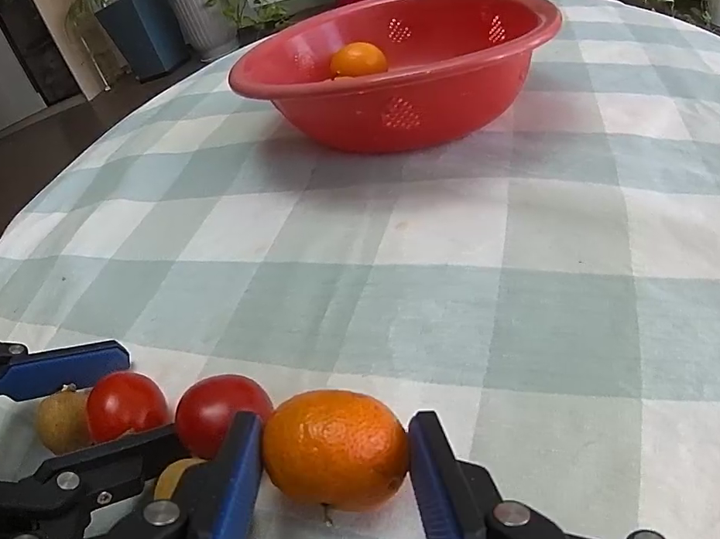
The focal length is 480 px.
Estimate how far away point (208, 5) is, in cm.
192.0
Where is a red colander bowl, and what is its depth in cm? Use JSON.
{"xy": [463, 59], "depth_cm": 16.7}
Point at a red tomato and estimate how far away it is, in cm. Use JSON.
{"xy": [209, 404], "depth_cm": 12.8}
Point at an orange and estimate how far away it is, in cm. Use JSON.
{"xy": [334, 446], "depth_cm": 10.8}
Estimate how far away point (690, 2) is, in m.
1.192
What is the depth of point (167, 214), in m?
0.272
